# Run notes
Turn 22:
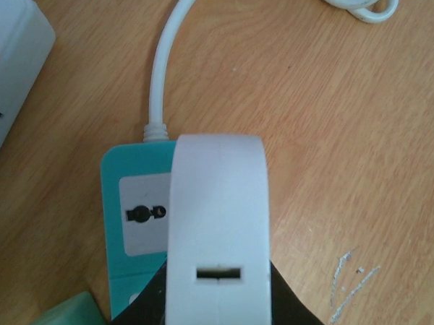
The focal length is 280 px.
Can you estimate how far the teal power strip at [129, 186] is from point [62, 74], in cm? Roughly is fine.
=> 8
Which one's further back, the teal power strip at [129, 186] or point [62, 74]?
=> point [62, 74]
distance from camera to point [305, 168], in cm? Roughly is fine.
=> 17
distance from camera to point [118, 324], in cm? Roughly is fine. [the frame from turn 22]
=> 6
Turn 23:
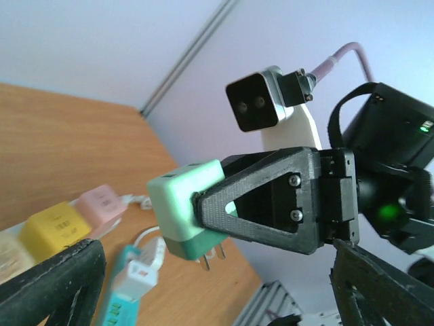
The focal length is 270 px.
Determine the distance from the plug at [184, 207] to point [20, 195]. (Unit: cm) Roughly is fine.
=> 43
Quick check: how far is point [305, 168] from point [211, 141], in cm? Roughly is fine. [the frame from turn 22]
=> 11
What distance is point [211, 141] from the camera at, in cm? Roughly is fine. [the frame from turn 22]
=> 7
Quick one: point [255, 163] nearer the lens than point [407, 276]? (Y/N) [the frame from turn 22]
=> Y.
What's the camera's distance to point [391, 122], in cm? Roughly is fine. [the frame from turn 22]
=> 18
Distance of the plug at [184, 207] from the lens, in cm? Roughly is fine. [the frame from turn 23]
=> 13
